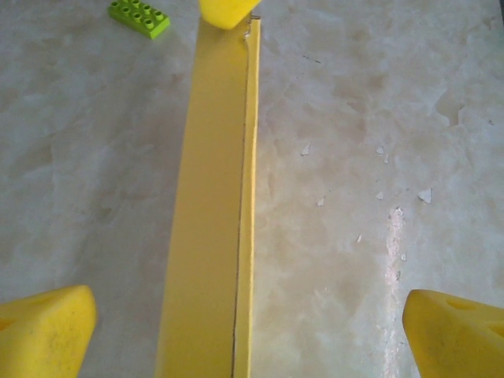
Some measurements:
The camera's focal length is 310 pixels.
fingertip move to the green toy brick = 12.4 cm left, 9.9 cm up and 31.5 cm forward.
